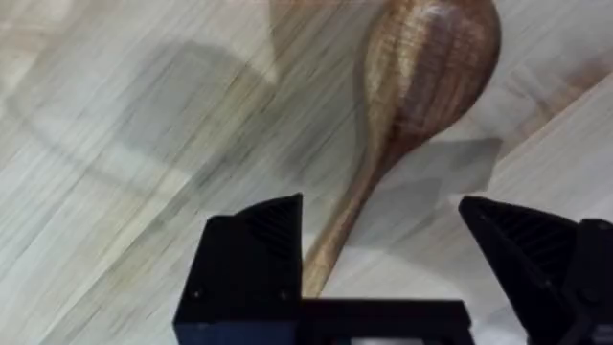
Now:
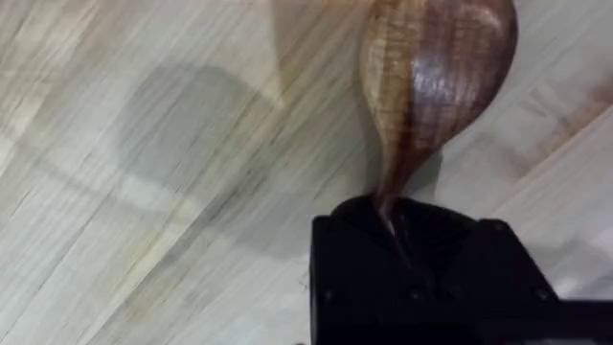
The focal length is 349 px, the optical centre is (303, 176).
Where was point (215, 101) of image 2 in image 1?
[209, 65]
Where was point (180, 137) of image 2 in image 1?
[173, 100]
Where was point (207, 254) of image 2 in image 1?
[194, 222]
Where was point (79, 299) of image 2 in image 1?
[64, 263]
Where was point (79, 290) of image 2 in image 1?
[64, 254]
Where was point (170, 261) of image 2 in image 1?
[158, 227]
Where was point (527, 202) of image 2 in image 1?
[505, 184]
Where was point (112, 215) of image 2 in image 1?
[102, 177]
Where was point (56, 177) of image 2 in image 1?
[47, 135]
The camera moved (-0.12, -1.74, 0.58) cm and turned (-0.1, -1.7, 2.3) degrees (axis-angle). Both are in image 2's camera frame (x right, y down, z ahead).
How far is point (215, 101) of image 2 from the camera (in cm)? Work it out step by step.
In image 1: (209, 65)
Lens distortion: small
Corrected for the turn = (209, 65) rotated by (0.1, 1.7, -2.3) degrees = (216, 69)
Shift in y = 69 - 101 = -32 px
Pixels from centre = 69 - 176 = -107 px
Depth = (focal length · move down - pixels from centre · move ahead) / shift = (349 · (-1.74) - (-107) · 0.58) / (-32) = (-607.26 - (-62.06)) / (-32) = -545.2 / (-32) = 17.0 cm
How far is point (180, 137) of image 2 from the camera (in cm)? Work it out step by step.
In image 1: (173, 100)
Lens distortion: small
Corrected for the turn = (173, 100) rotated by (0.1, 1.7, -2.3) degrees = (182, 105)
Shift in y = 105 - 137 = -32 px
Pixels from centre = 105 - 176 = -71 px
Depth = (focal length · move down - pixels from centre · move ahead) / shift = (349 · (-1.74) - (-71) · 0.58) / (-32) = (-607.26 - (-41.18)) / (-32) = -566.08 / (-32) = 17.7 cm
